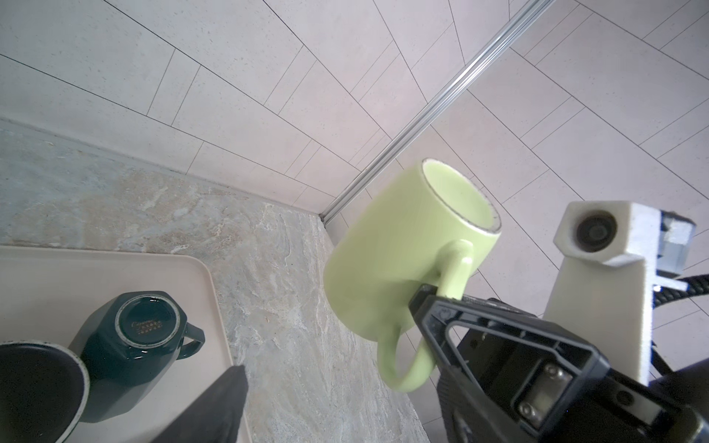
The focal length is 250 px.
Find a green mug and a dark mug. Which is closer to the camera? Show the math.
Green mug: at (424, 234), depth: about 12.1 cm
Dark mug: at (126, 343), depth: about 19.0 cm
Comparison: 12.1 < 19.0
Answer: green mug
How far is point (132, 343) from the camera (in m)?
0.192
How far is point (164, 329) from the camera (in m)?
0.213
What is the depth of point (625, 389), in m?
0.114
